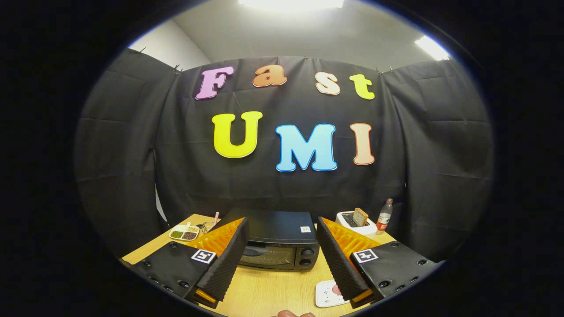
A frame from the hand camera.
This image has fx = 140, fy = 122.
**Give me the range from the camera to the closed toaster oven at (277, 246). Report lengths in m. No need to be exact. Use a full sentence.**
The z-distance from the camera to the closed toaster oven at (277, 246) is 0.33 meters.

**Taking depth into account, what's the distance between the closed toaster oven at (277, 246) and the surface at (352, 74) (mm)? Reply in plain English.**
Straight-line distance, the closed toaster oven at (277, 246) to the surface at (352, 74): 1342 millimeters.

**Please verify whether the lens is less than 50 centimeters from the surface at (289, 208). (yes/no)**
no

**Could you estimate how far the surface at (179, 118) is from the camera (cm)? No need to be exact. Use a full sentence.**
From the lens, the surface at (179, 118) is about 77 centimeters away.

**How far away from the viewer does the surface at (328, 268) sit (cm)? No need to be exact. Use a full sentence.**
In camera coordinates, the surface at (328, 268) has a depth of 38 centimeters.

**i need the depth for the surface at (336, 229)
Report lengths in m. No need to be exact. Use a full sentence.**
Looking through the camera, the surface at (336, 229) is about 0.11 meters away.

